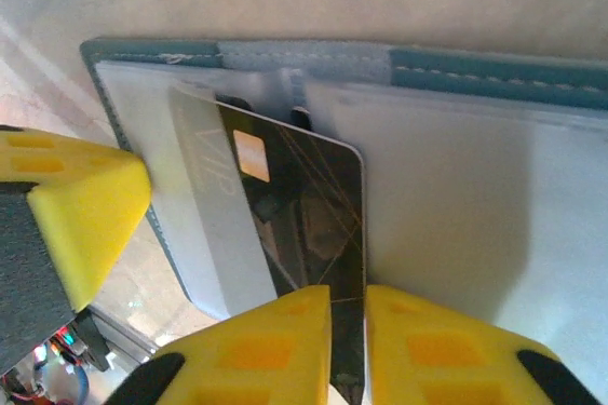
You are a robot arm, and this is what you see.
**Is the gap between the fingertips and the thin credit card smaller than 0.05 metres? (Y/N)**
Y.

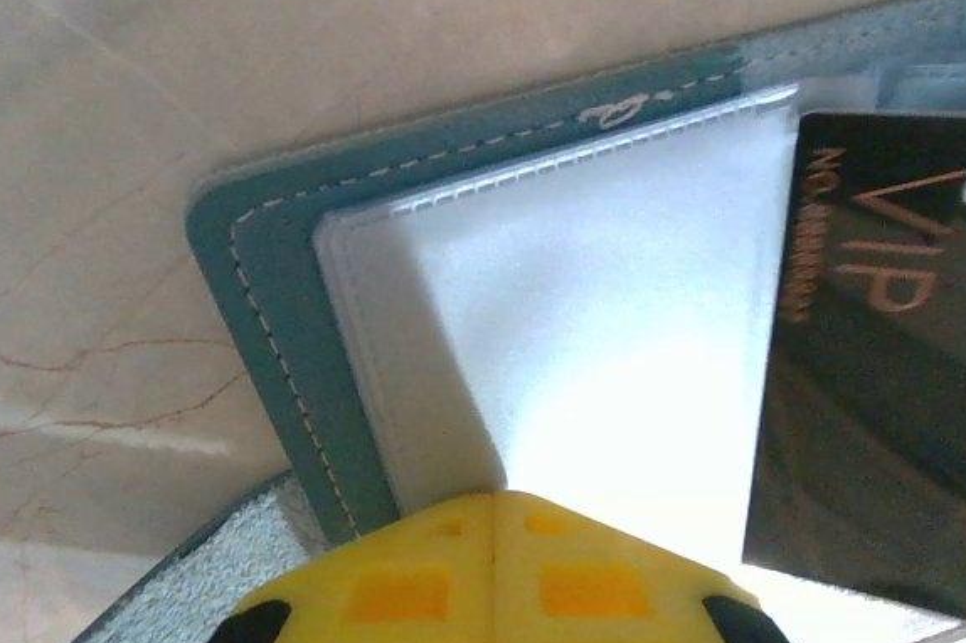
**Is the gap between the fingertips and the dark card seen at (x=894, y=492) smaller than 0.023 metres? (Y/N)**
N.

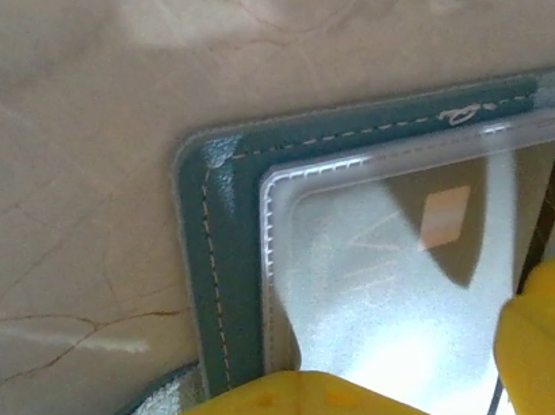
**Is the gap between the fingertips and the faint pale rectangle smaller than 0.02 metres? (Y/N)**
N.

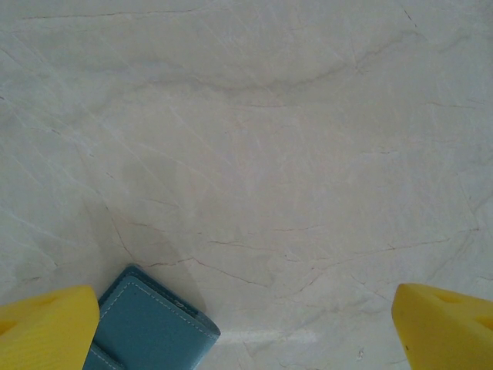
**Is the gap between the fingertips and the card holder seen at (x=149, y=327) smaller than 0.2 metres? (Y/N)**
Y.

